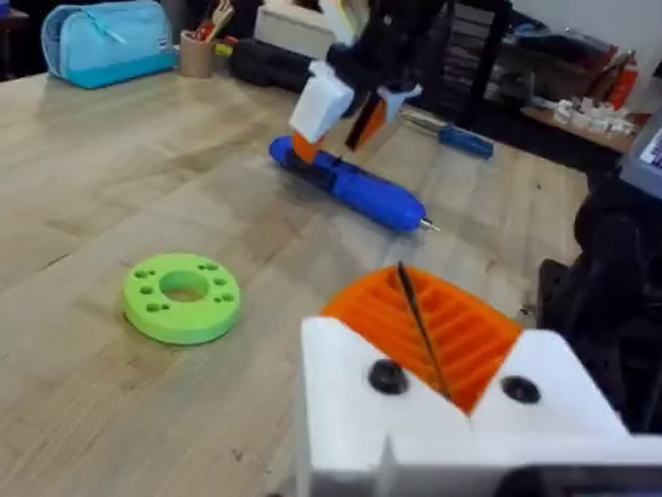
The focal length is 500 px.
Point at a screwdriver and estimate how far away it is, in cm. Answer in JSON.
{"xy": [375, 198], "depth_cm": 52.6}
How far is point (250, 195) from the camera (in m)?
0.533
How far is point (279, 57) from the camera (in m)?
0.808
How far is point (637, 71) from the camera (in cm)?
202.5
